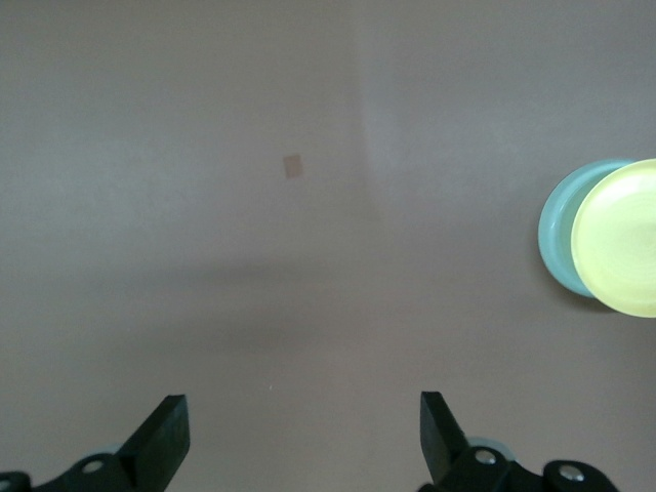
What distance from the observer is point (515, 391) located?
54.5cm

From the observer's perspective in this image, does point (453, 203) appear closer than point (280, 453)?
Yes

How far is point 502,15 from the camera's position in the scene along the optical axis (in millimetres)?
487

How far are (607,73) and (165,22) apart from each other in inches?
22.36

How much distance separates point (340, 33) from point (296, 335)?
16.03 inches

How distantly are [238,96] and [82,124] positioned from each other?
227mm

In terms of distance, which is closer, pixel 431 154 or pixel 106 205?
pixel 431 154

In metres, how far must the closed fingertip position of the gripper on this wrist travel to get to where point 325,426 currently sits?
0.455

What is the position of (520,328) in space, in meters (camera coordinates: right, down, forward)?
(0.255, 0.105, 0.534)

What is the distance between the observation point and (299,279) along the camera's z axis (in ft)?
1.809

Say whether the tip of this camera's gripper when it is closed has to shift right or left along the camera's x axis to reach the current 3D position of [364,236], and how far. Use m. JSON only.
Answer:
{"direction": "right", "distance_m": 0.055}

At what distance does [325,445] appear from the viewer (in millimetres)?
579

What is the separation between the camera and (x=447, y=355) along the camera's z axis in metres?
0.547

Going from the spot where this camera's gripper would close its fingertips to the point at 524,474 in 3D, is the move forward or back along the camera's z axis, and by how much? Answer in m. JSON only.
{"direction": "back", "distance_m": 0.060}

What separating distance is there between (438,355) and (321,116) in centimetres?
36.0

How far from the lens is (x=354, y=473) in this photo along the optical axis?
58.1cm

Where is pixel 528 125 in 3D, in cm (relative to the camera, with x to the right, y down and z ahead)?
(25.0, -15.9, 50.1)

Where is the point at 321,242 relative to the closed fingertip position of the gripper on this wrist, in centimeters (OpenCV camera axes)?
(-0.3, -7.3, 37.8)

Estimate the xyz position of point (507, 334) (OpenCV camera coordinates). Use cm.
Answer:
(24.0, 11.4, 53.6)

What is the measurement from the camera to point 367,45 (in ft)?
1.656

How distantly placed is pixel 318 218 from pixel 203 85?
235 millimetres

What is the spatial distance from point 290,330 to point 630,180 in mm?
447

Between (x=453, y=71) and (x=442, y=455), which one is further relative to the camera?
(x=453, y=71)

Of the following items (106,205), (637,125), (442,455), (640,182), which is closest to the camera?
(442,455)

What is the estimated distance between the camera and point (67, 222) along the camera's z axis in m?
0.571

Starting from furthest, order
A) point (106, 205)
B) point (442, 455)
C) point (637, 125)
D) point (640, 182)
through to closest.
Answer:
point (106, 205), point (637, 125), point (640, 182), point (442, 455)

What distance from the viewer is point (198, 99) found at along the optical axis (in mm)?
532
